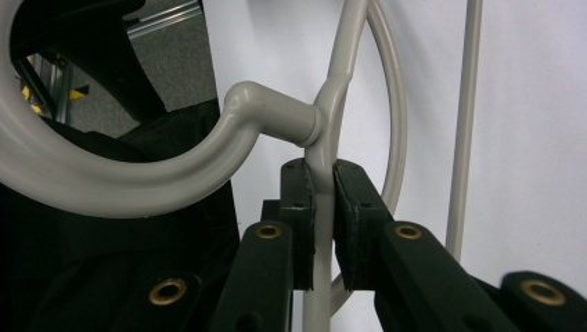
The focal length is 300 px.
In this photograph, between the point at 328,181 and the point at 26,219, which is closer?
the point at 328,181

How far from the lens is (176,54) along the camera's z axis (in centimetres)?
109.6

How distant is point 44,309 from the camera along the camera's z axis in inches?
8.32

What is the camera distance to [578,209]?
196mm

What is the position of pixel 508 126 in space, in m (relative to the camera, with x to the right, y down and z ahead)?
(0.160, -0.029, 0.222)

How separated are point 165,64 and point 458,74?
1.082 meters

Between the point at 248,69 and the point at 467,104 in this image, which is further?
the point at 248,69

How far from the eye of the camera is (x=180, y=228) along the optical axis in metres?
0.261

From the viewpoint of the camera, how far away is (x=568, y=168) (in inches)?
8.07

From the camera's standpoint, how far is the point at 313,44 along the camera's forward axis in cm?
27.9

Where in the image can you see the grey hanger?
(326, 125)

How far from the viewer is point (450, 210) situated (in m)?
0.209

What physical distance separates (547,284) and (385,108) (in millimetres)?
205

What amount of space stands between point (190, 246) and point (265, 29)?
0.712 ft

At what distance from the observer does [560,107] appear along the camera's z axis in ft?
0.721

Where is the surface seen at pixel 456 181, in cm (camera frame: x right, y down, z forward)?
(11.7, 1.2, 21.4)

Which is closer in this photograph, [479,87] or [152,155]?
[479,87]

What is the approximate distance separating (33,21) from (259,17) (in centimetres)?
23.2
